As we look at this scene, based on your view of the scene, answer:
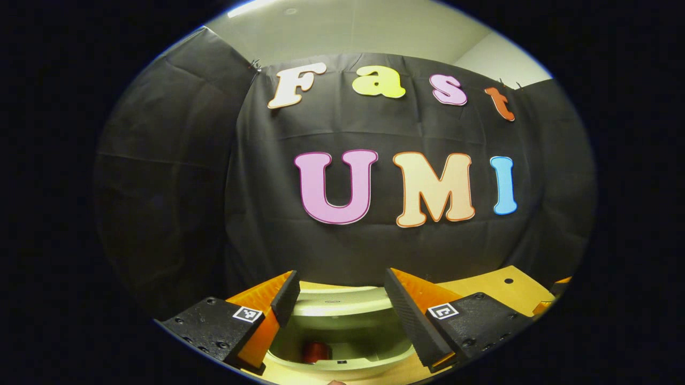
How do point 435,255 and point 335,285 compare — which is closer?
point 435,255

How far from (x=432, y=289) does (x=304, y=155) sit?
0.638m

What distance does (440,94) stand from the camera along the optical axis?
21.81 inches

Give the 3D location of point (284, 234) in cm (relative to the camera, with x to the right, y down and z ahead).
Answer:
(-24.1, 18.8, 67.7)

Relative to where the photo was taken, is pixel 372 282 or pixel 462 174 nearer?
pixel 462 174

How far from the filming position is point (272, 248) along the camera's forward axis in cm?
69.3

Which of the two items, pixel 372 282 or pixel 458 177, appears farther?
pixel 372 282

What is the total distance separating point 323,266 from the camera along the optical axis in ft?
2.168

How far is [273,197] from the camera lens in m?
0.667

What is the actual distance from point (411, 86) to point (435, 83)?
0.496ft

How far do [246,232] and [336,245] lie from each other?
0.415 m

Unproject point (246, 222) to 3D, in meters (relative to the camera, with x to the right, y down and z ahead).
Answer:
(-0.426, 0.139, 0.674)

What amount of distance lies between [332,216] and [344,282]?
1.113 feet

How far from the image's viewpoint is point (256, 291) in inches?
3.71

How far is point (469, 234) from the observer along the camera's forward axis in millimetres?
546

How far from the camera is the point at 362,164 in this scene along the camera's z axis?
59.9 cm

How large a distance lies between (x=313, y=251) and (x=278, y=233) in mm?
173

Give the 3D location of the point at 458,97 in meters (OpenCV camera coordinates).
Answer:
(0.554, -0.525, 0.533)

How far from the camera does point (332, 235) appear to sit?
0.644m

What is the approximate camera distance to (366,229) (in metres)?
0.621

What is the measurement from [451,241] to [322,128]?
728 mm
